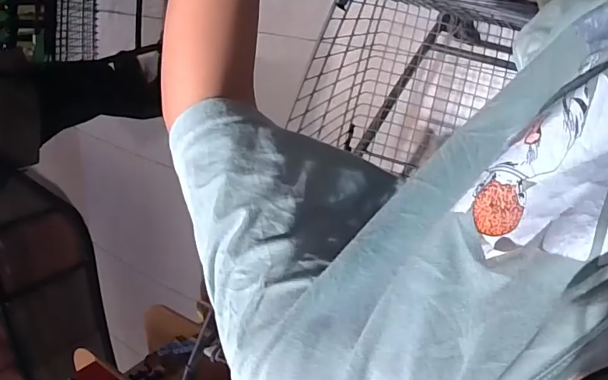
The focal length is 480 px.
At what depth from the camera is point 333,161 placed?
335 millimetres

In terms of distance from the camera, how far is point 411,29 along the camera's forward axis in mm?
945

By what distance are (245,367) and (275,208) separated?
0.099 meters

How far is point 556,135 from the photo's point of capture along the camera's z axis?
0.220m

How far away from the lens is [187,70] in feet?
1.116

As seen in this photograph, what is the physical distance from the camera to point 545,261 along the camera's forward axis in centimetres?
18.5

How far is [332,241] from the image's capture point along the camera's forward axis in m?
0.298

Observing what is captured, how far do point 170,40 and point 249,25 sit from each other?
0.064 meters

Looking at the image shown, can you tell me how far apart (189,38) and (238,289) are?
179 millimetres

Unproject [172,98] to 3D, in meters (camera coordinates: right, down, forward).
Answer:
(-0.104, -0.064, 0.354)

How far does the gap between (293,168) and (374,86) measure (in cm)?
76.5

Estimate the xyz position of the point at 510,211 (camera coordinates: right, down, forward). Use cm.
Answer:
(10.1, 1.2, 22.1)

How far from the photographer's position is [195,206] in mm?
318

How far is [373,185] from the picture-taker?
1.123 feet

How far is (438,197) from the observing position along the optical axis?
28.3 centimetres

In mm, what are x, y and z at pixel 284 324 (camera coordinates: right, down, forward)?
(-14, 72, 254)
